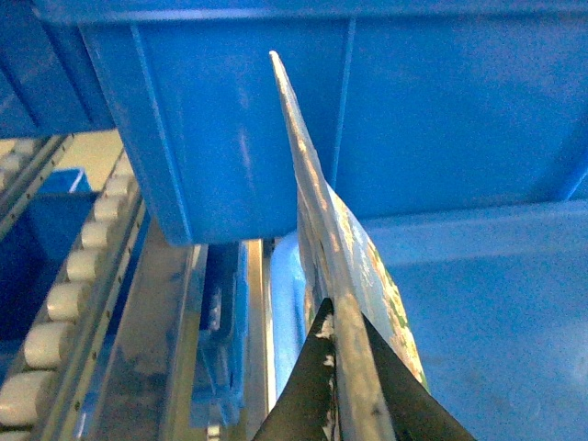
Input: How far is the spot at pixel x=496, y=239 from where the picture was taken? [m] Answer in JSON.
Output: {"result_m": 0.285}
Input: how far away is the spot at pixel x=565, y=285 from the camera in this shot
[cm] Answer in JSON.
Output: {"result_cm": 26.9}
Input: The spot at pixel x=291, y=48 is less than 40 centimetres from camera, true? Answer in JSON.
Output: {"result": true}
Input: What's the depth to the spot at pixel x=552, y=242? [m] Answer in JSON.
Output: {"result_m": 0.291}
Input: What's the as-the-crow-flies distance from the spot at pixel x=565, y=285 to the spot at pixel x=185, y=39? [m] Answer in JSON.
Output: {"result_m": 0.295}
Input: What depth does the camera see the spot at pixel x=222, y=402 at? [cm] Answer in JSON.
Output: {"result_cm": 66.4}
